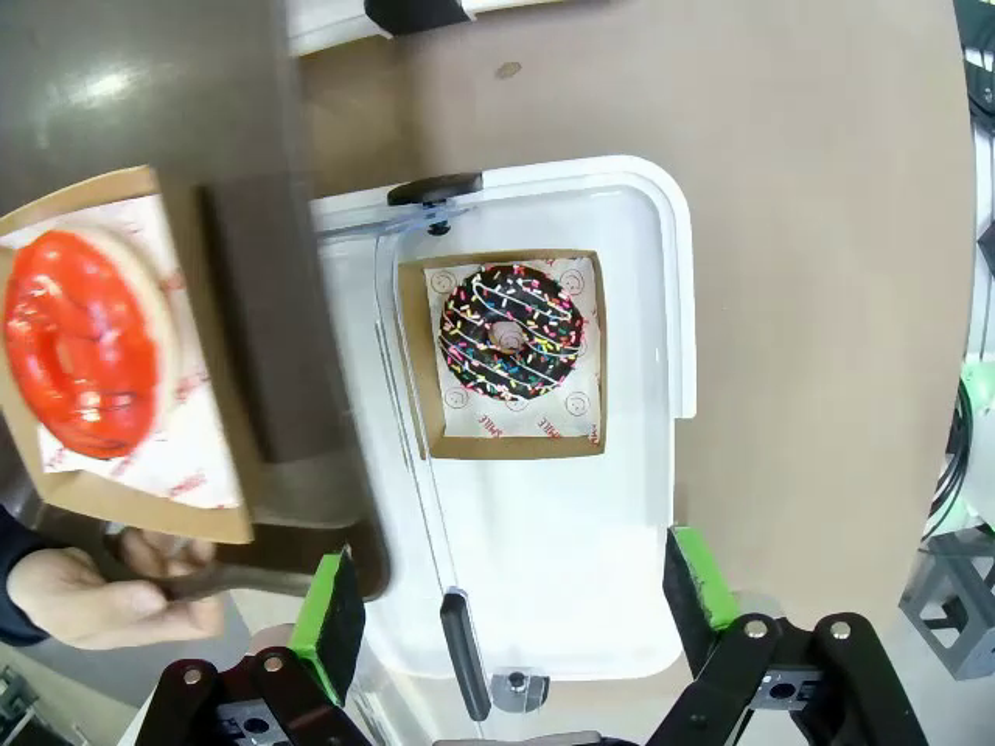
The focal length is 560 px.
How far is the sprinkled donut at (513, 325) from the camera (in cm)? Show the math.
True span ≈ 9.1 cm
Edges: (443, 310), (577, 355)
Apparent span = √((577 - 443)² + (355 - 310)²) = 141 px
Depth = focal length × true span / apparent span = 560 × 9.1 / 141 = 36.1 cm
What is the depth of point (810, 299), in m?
0.358
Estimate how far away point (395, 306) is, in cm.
39.5
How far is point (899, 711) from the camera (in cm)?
6.2
